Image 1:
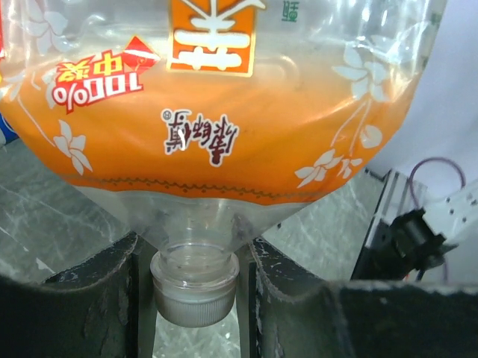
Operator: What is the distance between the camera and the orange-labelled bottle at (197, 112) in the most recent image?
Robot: roughly 6.3 cm
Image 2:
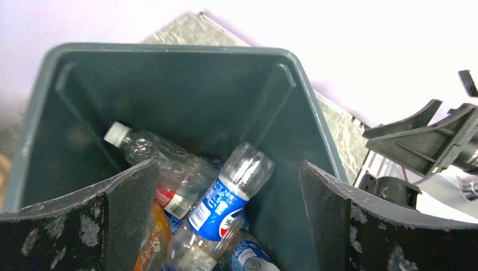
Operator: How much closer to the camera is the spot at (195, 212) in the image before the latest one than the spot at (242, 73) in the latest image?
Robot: 23.0 cm
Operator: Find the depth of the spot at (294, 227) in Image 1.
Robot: roughly 63.5 cm
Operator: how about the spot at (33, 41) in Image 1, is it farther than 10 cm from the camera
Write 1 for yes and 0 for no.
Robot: 0
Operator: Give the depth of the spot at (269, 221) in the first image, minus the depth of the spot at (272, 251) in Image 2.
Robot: -28.1 cm
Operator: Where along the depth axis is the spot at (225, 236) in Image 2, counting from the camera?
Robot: roughly 36.0 cm
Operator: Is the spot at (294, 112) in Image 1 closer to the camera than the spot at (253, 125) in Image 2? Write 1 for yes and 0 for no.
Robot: 1
